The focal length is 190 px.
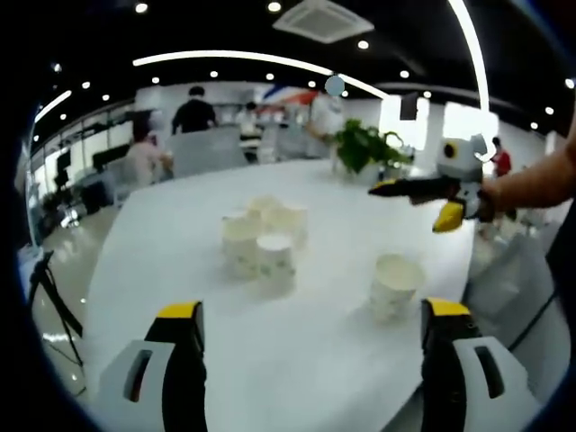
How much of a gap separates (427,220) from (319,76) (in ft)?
20.247

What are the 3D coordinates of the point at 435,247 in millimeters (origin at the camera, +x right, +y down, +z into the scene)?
(325, 67, 405)

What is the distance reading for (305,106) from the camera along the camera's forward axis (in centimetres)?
500.1

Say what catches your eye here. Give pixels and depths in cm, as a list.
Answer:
- lone paper cup (395,283): 19.8 cm
- cups (261,238): 26.6 cm

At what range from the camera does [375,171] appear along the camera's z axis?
84.4 centimetres

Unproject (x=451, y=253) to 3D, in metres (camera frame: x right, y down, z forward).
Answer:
(0.368, 0.081, 0.382)

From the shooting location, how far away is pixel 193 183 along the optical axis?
2.605ft

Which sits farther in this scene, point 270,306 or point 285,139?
point 285,139

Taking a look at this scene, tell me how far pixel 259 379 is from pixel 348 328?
0.441 feet

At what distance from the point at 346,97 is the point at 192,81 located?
4819 millimetres

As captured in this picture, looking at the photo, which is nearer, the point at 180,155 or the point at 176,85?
the point at 180,155

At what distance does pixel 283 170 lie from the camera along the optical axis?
1031 millimetres

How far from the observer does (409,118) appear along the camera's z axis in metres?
1.686

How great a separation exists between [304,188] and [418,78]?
4.804 meters

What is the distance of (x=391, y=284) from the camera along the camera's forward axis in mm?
198

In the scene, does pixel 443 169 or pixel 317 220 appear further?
pixel 317 220

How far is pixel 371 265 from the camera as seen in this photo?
0.349m

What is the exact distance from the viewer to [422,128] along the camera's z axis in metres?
4.103
